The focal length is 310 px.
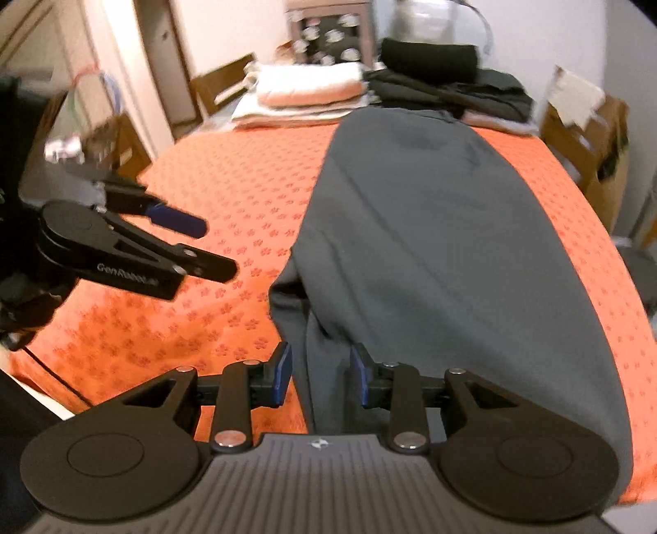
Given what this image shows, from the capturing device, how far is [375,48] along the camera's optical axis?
0.80 meters

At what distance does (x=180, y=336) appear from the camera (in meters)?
0.25

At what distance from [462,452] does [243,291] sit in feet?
0.83

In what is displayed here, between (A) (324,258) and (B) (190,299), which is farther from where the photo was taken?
(B) (190,299)

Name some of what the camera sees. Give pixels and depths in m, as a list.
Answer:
- grey garment (452, 247): 0.253 m

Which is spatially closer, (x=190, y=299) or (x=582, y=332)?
(x=582, y=332)

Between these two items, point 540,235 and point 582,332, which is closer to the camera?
point 582,332

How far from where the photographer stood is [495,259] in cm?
23.9

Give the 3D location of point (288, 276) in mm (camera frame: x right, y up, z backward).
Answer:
(-27, 0, -247)

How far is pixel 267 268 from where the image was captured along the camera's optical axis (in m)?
0.29

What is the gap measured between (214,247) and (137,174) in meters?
0.53

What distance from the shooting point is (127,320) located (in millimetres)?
270

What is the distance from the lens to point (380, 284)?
22.9 cm

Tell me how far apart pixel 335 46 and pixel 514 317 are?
992 millimetres

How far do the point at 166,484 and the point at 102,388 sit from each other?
10.27 inches

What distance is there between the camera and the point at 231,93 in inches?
35.07

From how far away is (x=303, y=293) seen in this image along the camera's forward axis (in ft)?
0.81

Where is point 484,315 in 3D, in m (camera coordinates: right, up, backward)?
(0.123, -0.029, -0.206)
